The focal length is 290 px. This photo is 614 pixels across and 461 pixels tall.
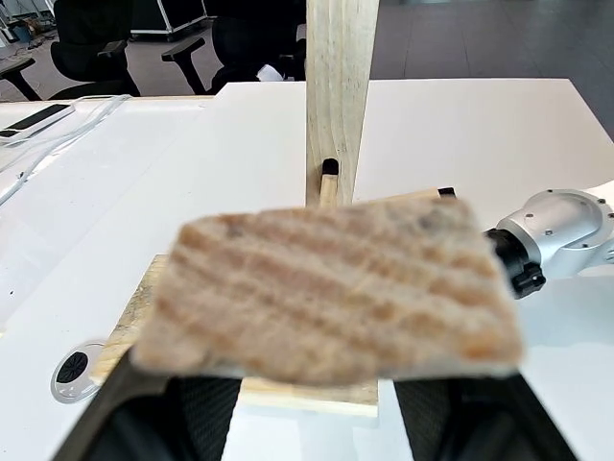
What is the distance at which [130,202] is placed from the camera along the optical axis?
41.3cm

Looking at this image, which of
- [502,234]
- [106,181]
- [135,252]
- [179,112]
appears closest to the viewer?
[502,234]

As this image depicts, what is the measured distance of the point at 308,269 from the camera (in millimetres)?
61

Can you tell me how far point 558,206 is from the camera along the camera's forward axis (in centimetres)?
22.0

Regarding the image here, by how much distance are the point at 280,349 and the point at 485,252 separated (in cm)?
4.8

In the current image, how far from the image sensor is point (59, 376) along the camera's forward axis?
258 mm

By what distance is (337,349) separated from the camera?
0.055 metres

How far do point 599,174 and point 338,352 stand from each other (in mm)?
504

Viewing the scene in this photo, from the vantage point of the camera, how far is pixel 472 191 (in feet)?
1.227

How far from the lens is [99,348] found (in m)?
0.273

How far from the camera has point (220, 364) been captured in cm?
5.5

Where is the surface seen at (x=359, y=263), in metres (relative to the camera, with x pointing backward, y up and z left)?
(-0.062, -0.003, -0.010)

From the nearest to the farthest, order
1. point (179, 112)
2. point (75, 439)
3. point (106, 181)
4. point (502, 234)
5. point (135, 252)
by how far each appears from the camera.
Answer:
point (75, 439) → point (502, 234) → point (135, 252) → point (106, 181) → point (179, 112)

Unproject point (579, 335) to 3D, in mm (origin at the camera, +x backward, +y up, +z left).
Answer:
(-251, -73, -232)

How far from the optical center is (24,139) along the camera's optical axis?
56.9 cm

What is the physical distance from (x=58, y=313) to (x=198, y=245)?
34.7cm

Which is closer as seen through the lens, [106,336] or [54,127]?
[106,336]

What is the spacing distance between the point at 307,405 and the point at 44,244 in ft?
1.316

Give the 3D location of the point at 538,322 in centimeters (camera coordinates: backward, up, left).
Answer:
(-26.2, -6.4, -20.3)

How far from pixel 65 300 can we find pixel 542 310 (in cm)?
48.2

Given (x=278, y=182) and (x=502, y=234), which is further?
(x=278, y=182)

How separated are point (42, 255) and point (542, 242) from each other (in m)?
0.527

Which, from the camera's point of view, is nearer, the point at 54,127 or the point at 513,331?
the point at 513,331
